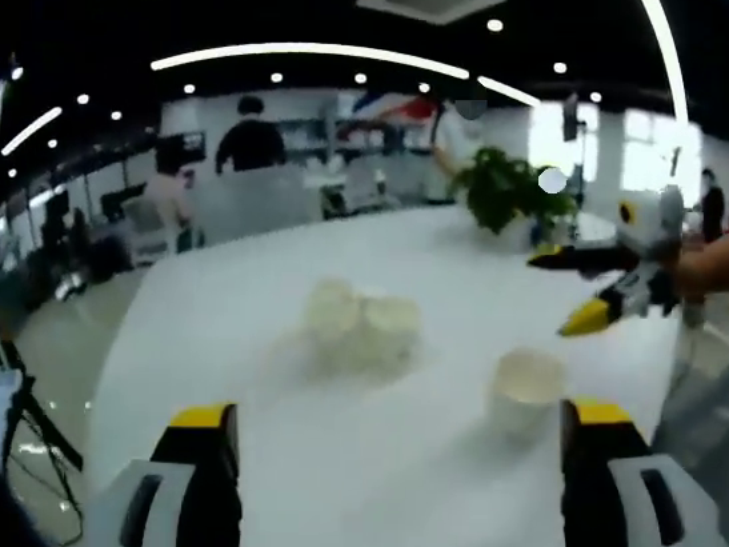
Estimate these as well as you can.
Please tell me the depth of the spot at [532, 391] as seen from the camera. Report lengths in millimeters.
195 millimeters, roughly.
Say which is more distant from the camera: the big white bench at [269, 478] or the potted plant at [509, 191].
The more distant is the potted plant.
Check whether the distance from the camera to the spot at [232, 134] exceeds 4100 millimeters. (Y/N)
N
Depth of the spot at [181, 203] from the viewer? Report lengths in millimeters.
Maybe 1840 millimeters.
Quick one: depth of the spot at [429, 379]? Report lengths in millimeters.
342 millimeters.
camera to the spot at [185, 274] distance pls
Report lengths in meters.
Maybe 0.737 meters.
